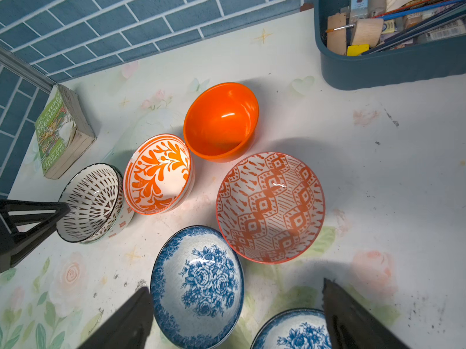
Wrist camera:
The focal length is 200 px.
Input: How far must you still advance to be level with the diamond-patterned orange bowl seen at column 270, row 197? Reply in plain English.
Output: The axial distance from the jaws to the diamond-patterned orange bowl seen at column 270, row 197 is 16.3 cm.
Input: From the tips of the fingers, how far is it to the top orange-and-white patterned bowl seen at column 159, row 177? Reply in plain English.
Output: The separation between the fingertips and the top orange-and-white patterned bowl seen at column 159, row 177 measures 26.2 cm.
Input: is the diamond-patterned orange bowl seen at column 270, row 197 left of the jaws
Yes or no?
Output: No.
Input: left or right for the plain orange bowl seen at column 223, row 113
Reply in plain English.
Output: To grasp the plain orange bowl seen at column 223, row 113, the jaws have to slide left.
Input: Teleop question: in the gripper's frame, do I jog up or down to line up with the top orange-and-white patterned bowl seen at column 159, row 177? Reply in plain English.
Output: In the tool frame, the vertical direction toward the top orange-and-white patterned bowl seen at column 159, row 177 is down.
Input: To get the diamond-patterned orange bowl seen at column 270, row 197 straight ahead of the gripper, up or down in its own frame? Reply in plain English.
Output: In gripper coordinates, pointing straight at the diamond-patterned orange bowl seen at column 270, row 197 requires the gripper to move down.
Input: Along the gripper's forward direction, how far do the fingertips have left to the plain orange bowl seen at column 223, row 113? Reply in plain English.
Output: In the gripper's forward direction, the gap from the tips to the plain orange bowl seen at column 223, row 113 measures 26.1 cm.
